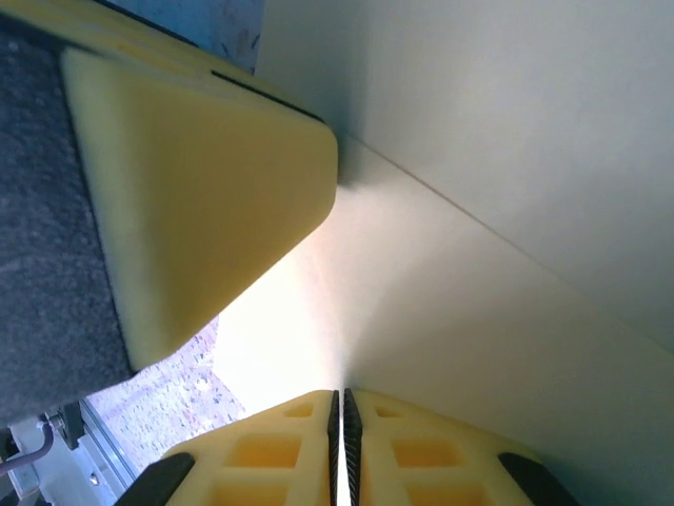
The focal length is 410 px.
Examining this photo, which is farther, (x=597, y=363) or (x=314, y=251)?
(x=314, y=251)

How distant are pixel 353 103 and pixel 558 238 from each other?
39mm

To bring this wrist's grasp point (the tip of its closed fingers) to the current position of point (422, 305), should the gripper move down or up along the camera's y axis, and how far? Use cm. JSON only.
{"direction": "up", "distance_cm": 2.6}

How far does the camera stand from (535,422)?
0.065m

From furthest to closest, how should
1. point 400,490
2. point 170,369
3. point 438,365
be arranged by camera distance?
point 170,369, point 438,365, point 400,490

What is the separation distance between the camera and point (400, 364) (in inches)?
3.14

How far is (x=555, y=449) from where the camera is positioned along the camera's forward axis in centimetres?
6.4

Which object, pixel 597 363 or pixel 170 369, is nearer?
pixel 597 363

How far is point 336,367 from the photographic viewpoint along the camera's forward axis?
3.65 inches

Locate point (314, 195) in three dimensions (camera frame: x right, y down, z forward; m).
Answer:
(-0.004, -0.009, 0.063)

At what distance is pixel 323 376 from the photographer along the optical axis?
9.7 cm

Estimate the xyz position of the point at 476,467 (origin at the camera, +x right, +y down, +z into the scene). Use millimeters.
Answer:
(20, 30, 58)

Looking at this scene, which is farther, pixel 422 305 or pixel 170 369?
pixel 170 369

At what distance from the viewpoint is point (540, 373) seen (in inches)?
2.43

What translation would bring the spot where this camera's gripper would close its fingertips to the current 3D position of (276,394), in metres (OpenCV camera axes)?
(-0.018, 0.003, 0.020)

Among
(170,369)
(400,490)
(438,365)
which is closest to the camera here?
(400,490)

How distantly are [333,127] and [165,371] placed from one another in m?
0.131

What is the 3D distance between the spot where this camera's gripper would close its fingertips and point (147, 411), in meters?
0.141

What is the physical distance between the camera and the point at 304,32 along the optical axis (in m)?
0.071

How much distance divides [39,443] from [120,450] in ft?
0.628

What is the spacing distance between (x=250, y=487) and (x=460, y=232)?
4.8 centimetres

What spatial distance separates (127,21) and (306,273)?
0.186 feet

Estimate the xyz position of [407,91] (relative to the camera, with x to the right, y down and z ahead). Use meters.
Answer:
(0.010, -0.025, 0.062)

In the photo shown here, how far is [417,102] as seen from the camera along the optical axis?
0.062 metres

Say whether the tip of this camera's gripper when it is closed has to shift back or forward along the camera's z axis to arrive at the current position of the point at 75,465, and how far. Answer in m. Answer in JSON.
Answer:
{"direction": "forward", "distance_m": 0.270}

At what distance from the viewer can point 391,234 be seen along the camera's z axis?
7.2 centimetres
